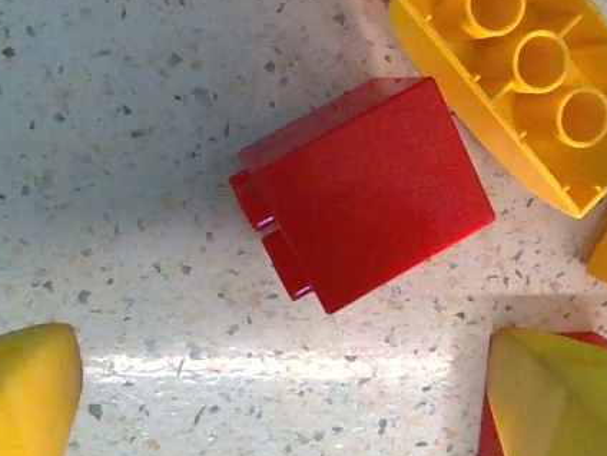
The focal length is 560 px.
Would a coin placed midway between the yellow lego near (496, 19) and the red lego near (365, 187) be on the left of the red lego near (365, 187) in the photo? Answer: No
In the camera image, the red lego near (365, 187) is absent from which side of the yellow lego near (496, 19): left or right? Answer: Right
